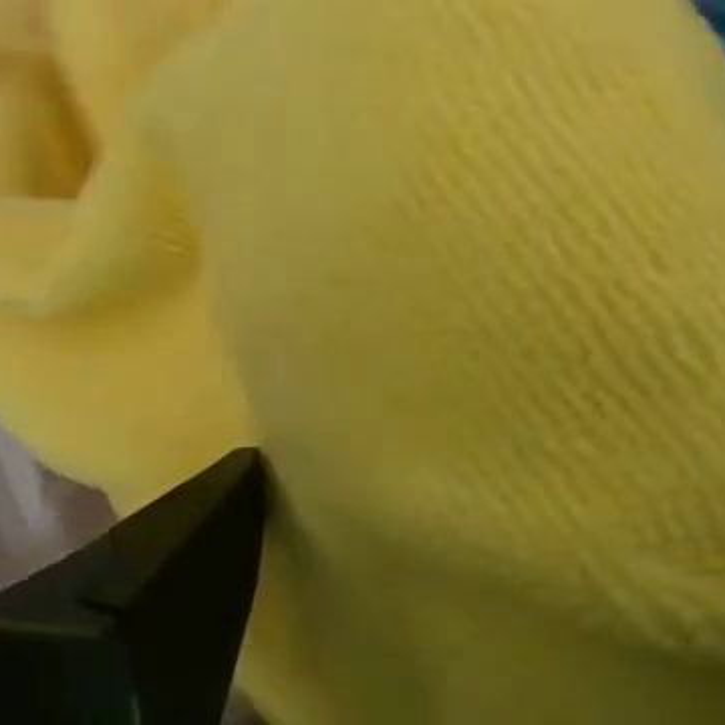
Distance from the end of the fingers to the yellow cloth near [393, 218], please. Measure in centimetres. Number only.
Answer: 5.3
